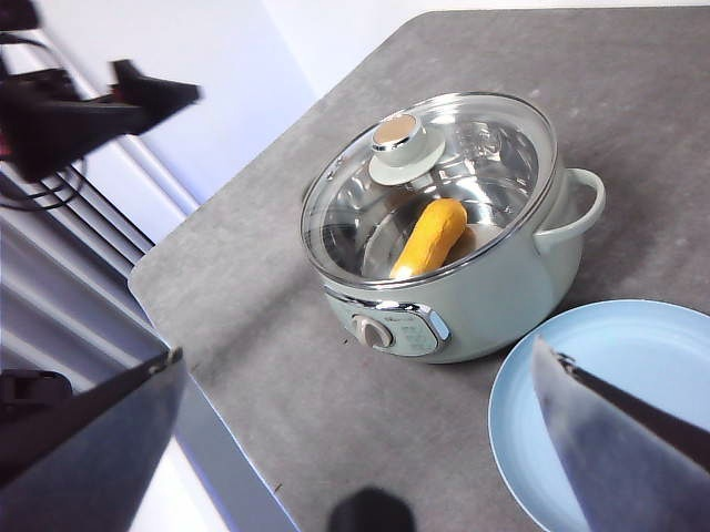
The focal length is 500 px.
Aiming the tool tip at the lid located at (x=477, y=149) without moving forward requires 10.7 centimetres right and 0.4 centimetres up.
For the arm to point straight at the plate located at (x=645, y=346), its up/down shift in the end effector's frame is 13.0 centimetres down.
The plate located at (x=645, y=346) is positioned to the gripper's right.
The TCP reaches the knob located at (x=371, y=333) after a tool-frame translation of 0.7 centimetres right, 12.5 centimetres down and 24.0 centimetres forward.
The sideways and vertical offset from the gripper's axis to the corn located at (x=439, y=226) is 7.1 centimetres right and 6.2 centimetres down.
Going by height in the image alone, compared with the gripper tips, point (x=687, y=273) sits higher.
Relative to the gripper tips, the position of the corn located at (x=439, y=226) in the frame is higher.
